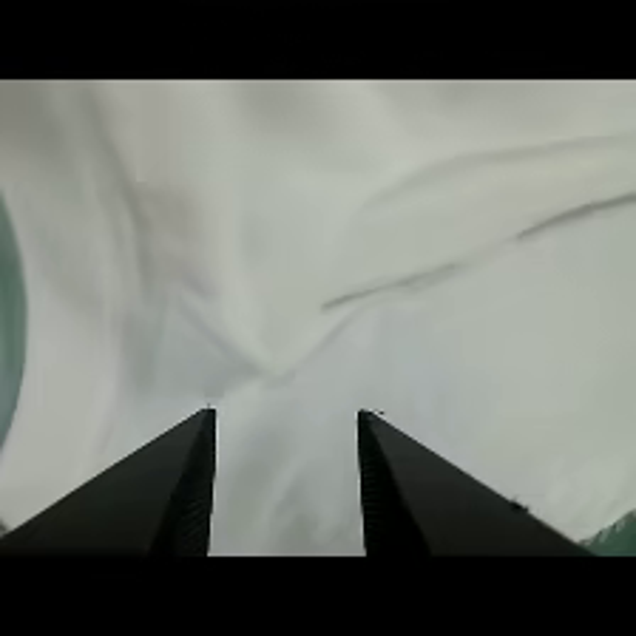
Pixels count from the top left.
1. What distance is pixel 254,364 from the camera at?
approx. 10.3 inches
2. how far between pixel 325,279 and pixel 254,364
approx. 1.7 inches
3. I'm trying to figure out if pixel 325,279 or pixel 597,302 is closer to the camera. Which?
pixel 325,279
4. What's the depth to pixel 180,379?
approx. 9.7 inches
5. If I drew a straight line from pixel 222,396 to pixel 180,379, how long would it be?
approx. 0.8 inches
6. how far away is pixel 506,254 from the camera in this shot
approx. 12.4 inches
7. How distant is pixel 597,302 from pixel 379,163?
approx. 7.4 inches
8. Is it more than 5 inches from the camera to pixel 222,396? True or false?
true
